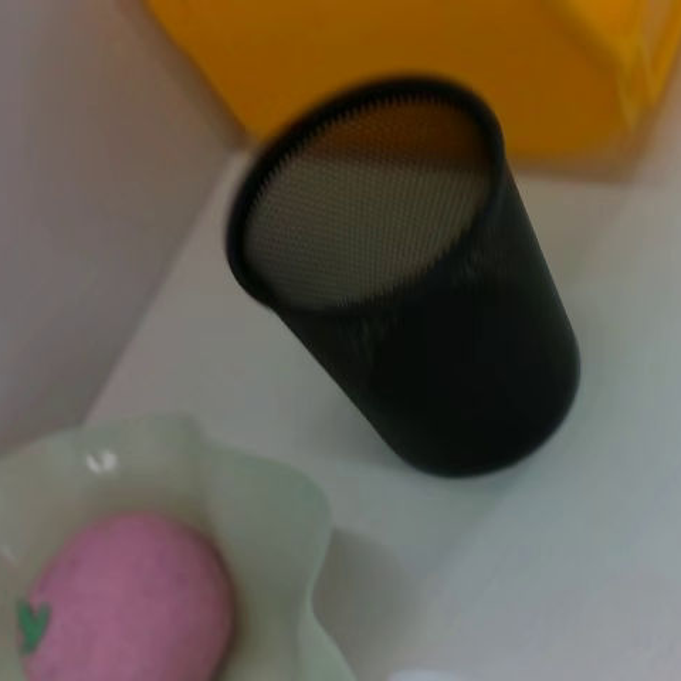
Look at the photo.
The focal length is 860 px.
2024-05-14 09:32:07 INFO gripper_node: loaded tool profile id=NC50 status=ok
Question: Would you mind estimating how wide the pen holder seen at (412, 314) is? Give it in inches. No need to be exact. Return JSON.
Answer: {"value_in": 3}

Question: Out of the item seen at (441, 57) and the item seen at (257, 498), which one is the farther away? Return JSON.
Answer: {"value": "item seen at (441, 57)"}

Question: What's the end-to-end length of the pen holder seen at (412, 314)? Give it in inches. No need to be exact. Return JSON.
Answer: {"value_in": 5}

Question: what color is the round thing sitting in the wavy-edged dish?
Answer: It's pink, with a small green mark on it.

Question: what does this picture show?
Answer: An empty black mesh cup on a white surface, with a yellow-orange object behind it and a pale green dish holding a pink item in front.

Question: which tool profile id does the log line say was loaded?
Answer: The loaded tool profile id is NC50.

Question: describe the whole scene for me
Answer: A black mesh cup stands empty on a white surface near a pale wall. Behind it is a yellow-orange object, partly out of frame. At the lower left, a pale green dish with a wavy rim holds a rounded pink item with a green mark.

